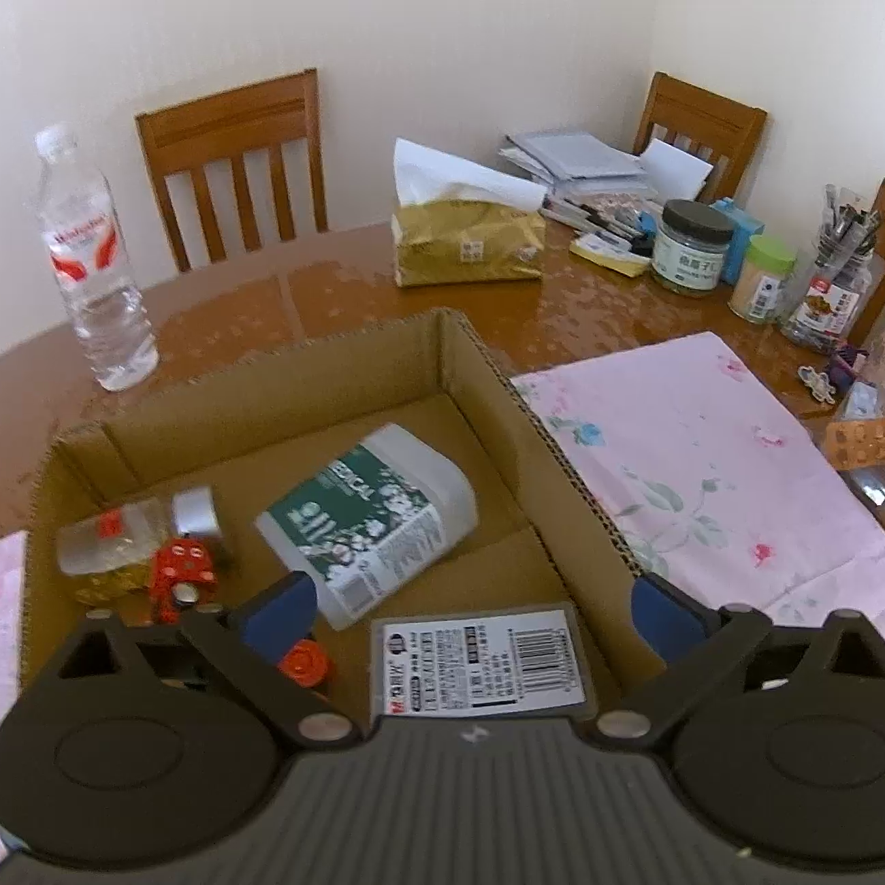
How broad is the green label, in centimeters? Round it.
5
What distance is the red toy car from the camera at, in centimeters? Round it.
17
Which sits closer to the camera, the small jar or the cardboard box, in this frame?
small jar
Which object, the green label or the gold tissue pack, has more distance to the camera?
gold tissue pack
